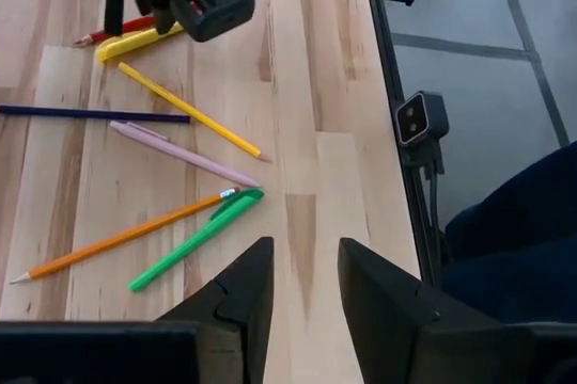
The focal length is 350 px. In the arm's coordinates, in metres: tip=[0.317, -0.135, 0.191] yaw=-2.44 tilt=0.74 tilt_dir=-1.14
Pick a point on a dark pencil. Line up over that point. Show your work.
Dark pencil: at (8, 110)
Where the gripper would land: (237, 299)
Gap right in the image: about -0.208 m
Gap up in the image: about 0.154 m
Image right, in the arm's axes = (cos(yaw), sin(yaw)) = (cos(-2.44), sin(-2.44)) = (-0.764, -0.645)
Image up, in the arm's axes = (-sin(yaw), cos(yaw)) = (0.645, -0.764)
Move = gap right * image right + gap up * image up = -0.208 * (-0.764, -0.645) + 0.154 * (0.645, -0.764) = (0.258, 0.017) m
Goal = tip + move = (0.317, -0.135) + (0.258, 0.017) = (0.575, -0.118) m
Length of the move = sqrt(0.258^2 + 0.017^2) = 0.259 m
Lined up before the move (within 0.02 m)? 0.259 >= 0.02, so no
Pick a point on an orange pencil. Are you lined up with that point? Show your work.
Orange pencil: at (77, 256)
Where the gripper would land: (237, 299)
Gap right in the image: about -0.132 m
Gap up in the image: about 0.031 m
Image right, in the arm's axes = (cos(yaw), sin(yaw)) = (cos(-2.44), sin(-2.44)) = (-0.764, -0.645)
Image up, in the arm's axes = (-sin(yaw), cos(yaw)) = (0.645, -0.764)
Move = gap right * image right + gap up * image up = -0.132 * (-0.764, -0.645) + 0.031 * (0.645, -0.764) = (0.121, 0.061) m
Goal = tip + move = (0.317, -0.135) + (0.121, 0.061) = (0.438, -0.074) m
Length of the move = sqrt(0.121^2 + 0.061^2) = 0.136 m
Lined up (within 0.02 m)? 0.136 >= 0.02, so no
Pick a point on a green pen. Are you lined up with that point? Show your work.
Green pen: at (243, 201)
Where the gripper would land: (237, 299)
Gap right in the image: about 0.000 m
Gap up in the image: about 0.085 m
Image right, in the arm's axes = (cos(yaw), sin(yaw)) = (cos(-2.44), sin(-2.44)) = (-0.764, -0.645)
Image up, in the arm's axes = (-sin(yaw), cos(yaw)) = (0.645, -0.764)
Move = gap right * image right + gap up * image up = 0.000 * (-0.764, -0.645) + 0.085 * (0.645, -0.764) = (0.055, -0.065) m
Goal = tip + move = (0.317, -0.135) + (0.055, -0.065) = (0.372, -0.200) m
Length of the move = sqrt(0.055^2 + (-0.065)^2) = 0.085 m
Lined up (within 0.02 m)? 0.085 >= 0.02, so no
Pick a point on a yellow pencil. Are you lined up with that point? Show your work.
Yellow pencil: at (124, 67)
Where the gripper would land: (237, 299)
Gap right in the image: about -0.122 m
Gap up in the image: about 0.215 m
Image right, in the arm's axes = (cos(yaw), sin(yaw)) = (cos(-2.44), sin(-2.44)) = (-0.764, -0.645)
Image up, in the arm's axes = (-sin(yaw), cos(yaw)) = (0.645, -0.764)
Move = gap right * image right + gap up * image up = -0.122 * (-0.764, -0.645) + 0.215 * (0.645, -0.764) = (0.232, -0.086) m
Goal = tip + move = (0.317, -0.135) + (0.232, -0.086) = (0.549, -0.221) m
Length of the move = sqrt(0.232^2 + (-0.086)^2) = 0.247 m
Lined up (within 0.02 m)? 0.247 >= 0.02, so no
